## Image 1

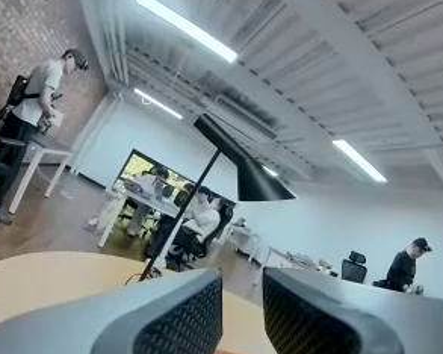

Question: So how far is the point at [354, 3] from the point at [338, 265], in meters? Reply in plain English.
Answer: Around 4.28 metres.

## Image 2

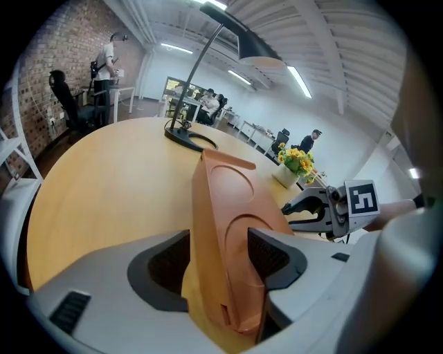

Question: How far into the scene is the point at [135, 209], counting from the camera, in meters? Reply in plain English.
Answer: About 0.14 metres.

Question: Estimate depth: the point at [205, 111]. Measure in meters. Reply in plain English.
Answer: Somewhere near 2.38 metres.

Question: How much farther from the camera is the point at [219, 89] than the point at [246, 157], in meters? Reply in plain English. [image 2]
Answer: My estimate is 3.86 metres.

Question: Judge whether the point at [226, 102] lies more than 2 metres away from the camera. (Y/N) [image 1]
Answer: Y.

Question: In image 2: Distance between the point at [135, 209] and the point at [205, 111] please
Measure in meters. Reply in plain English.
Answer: approx 2.80 metres

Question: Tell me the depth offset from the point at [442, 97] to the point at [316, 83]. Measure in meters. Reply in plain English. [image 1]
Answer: Around 0.93 metres deeper.

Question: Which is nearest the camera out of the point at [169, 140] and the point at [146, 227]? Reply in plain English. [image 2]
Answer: It's the point at [146, 227].

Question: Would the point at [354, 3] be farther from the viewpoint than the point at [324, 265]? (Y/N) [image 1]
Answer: N.

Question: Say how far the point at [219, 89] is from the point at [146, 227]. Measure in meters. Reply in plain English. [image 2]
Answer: Roughly 6.11 metres.

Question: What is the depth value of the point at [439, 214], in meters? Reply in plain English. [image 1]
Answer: The camera is 2.68 metres from the point at [439, 214].

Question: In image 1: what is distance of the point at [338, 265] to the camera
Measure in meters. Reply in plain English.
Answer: 4.00 metres from the camera.

